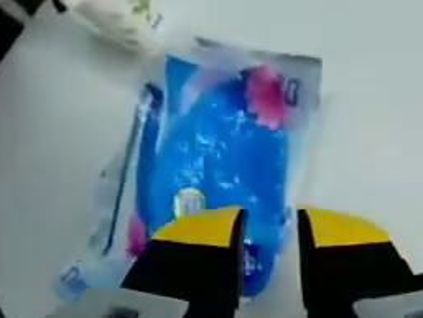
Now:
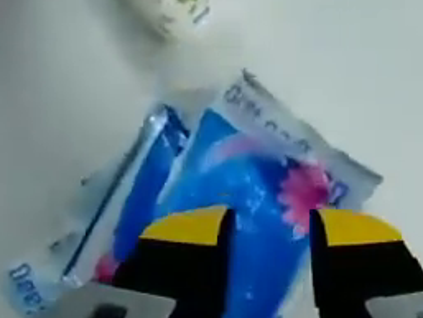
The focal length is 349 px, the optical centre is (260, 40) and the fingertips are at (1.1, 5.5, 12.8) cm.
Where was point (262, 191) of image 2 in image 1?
[236, 112]
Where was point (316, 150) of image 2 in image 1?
[263, 59]
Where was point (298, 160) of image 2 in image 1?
[249, 69]
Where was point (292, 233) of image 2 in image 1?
[268, 131]
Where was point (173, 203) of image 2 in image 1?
[168, 153]
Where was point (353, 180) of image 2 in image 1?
[300, 72]
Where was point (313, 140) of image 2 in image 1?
[259, 57]
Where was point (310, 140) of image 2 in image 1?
[257, 58]
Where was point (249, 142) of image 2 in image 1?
[211, 73]
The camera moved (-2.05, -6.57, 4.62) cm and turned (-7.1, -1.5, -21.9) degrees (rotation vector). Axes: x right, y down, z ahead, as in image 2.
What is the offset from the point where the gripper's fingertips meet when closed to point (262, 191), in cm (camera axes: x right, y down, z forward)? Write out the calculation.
Same point in image 1: (236, 112)
Lens distortion: too large to triangulate
Depth by eye ≈ 15.6 cm
Right of the camera ≈ 0.1 cm
Down from the camera ≈ 7.2 cm
From the fingertips = (right, down, depth) − fingertips = (0.1, 7.2, 15.6) − (1.1, 5.5, 12.8) = (-1.0, 1.7, 2.8) cm
Between the fingers? no
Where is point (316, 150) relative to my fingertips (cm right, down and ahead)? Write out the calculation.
Same point in image 1: (263, 59)
Lens distortion: small
Without the rotation = (263, 59) rotated by (7.1, 1.5, 21.9) degrees = (273, 18)
Shift in y = 18 − 150 = -132 px
Pixels from centre = 18 − 40 = -22 px
Depth = (focal length × move down − pixels from centre × move ahead) ÷ shift = (349 × (-6.57) − (-22) × 4.62) ÷ (-132) = (-2292.93 − (-101.64)) ÷ (-132) = -2191.29 ÷ (-132) = 16.6 cm
Right of the camera ≈ 2.8 cm
Down from the camera ≈ 5.5 cm
From the fingertips = (right, down, depth) − fingertips = (2.8, 5.5, 16.6) − (1.1, 5.5, 12.8) = (1.7, 0.0, 3.8) cm
Between the fingers? no
